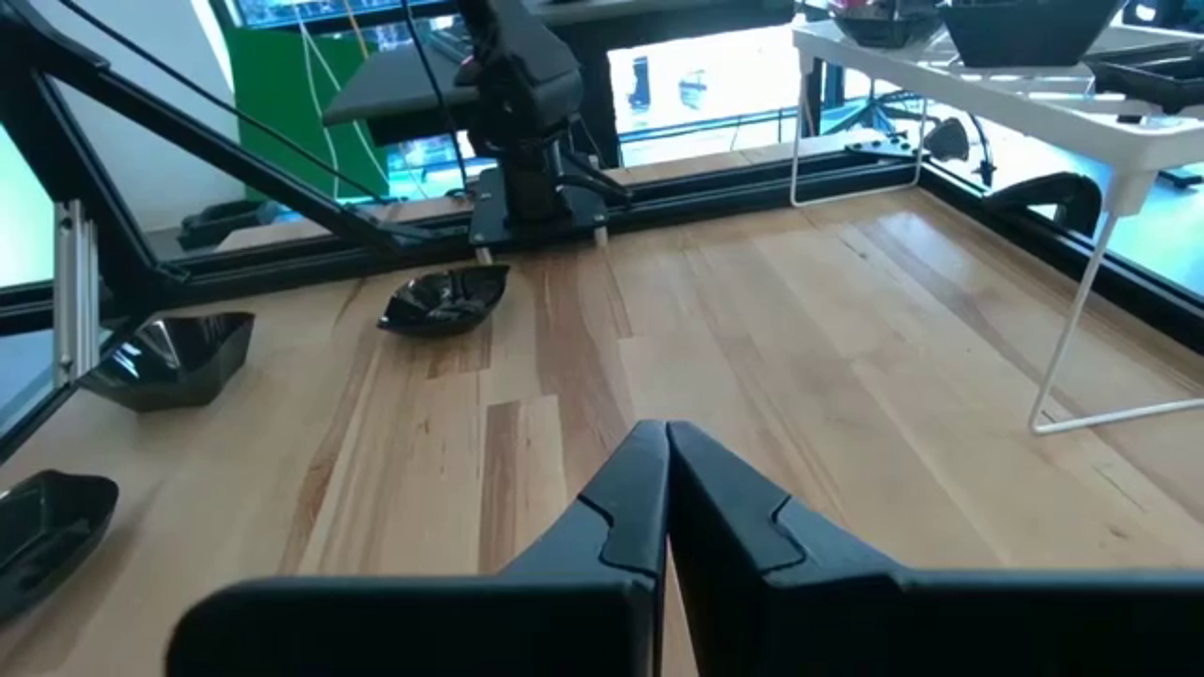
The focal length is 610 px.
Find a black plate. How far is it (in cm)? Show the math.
Location: (444, 301)
Endpoints: (386, 310), (500, 296)
Span in pixels = sqrt((500 - 386)^2 + (310 - 296)^2) = 115 px
Real span ≈ 8.5 cm
Distance from the camera = focal length * real span / span in pixels = 610 * 8.5 / 115 = 45.1 cm
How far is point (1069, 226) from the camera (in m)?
0.467
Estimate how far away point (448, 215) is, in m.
0.621
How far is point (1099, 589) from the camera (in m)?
0.035
